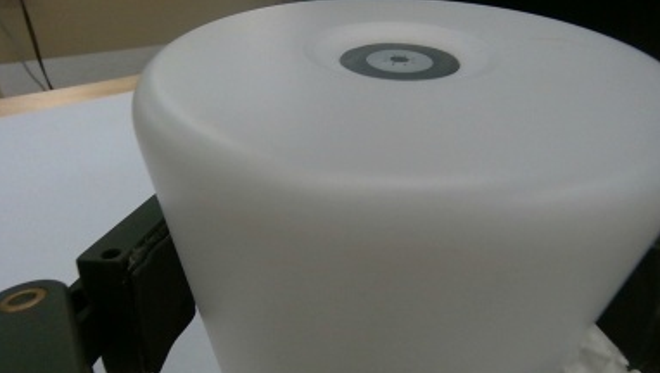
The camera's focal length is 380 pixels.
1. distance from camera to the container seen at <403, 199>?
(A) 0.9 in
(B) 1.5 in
B
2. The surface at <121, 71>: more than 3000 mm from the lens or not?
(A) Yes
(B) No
B
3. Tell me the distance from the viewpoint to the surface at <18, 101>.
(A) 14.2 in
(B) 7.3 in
A
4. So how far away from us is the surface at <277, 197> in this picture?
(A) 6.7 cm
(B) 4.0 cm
B
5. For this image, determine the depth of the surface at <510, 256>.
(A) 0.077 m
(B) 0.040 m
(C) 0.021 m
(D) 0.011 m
B
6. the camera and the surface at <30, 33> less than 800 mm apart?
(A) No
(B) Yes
A
